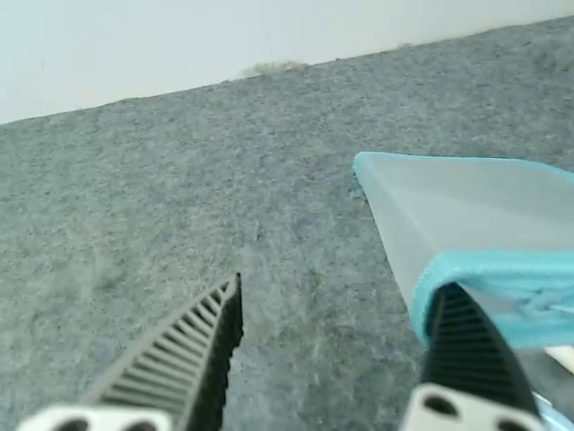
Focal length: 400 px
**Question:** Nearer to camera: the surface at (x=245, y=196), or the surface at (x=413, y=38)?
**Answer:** surface at (x=245, y=196)

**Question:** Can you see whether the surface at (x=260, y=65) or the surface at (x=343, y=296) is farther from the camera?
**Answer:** surface at (x=260, y=65)

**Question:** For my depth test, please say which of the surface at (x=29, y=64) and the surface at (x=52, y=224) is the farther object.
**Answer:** surface at (x=29, y=64)

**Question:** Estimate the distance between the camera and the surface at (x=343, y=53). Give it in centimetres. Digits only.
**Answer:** 38.1

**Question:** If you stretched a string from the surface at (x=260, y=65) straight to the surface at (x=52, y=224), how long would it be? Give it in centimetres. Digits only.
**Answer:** 22.7

